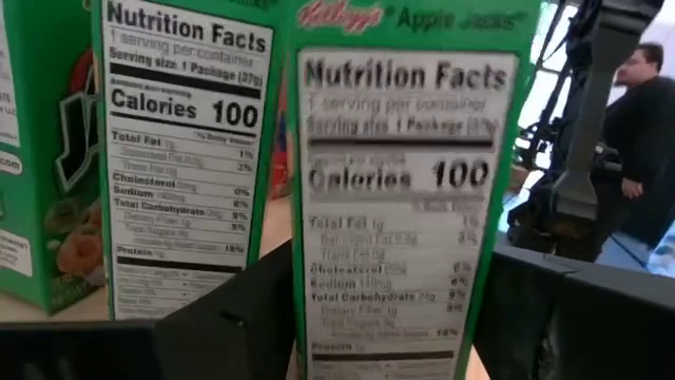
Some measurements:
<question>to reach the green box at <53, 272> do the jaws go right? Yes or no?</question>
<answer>no</answer>
